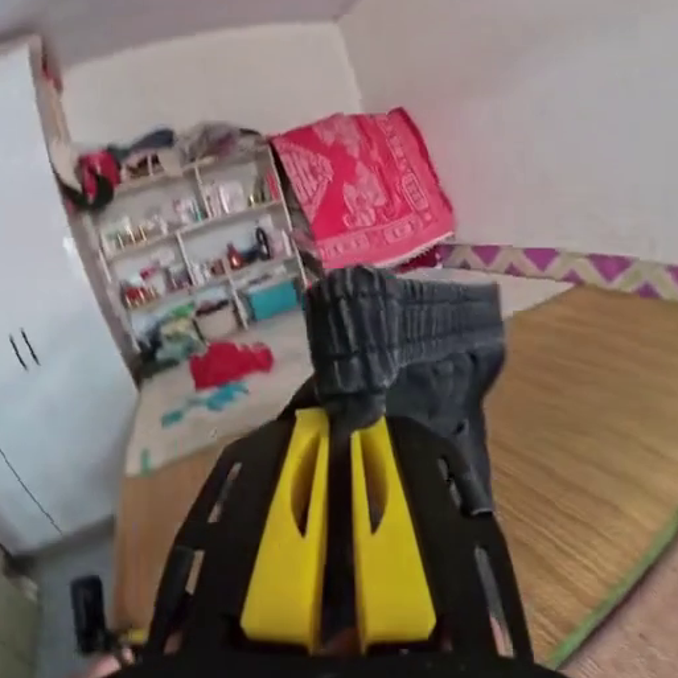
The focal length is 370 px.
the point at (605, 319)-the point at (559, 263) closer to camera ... point at (605, 319)
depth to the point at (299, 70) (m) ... 2.70
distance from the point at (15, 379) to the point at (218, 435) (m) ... 1.54
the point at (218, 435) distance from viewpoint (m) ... 1.26
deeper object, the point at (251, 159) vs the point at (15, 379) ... point at (251, 159)
